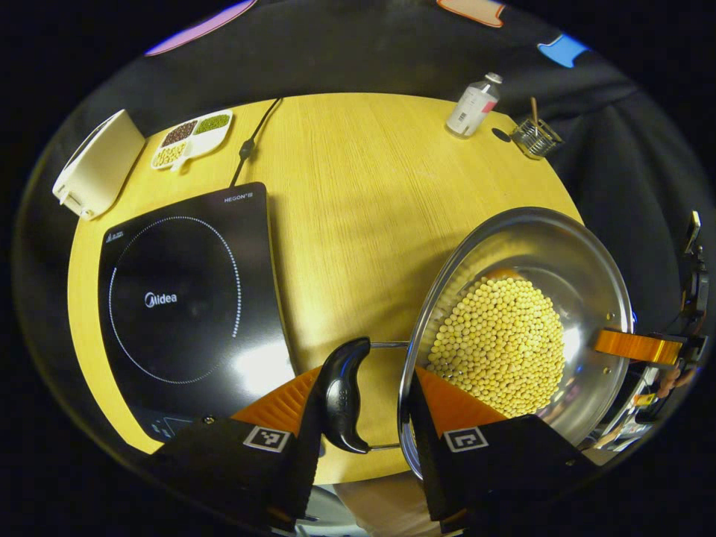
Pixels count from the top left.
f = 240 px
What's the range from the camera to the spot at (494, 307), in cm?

17.8 cm

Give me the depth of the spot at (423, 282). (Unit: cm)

20.3 cm

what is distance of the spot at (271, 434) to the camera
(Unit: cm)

6.1 cm

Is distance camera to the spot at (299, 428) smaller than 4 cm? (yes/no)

no

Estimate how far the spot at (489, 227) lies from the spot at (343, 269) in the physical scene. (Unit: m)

0.119 m

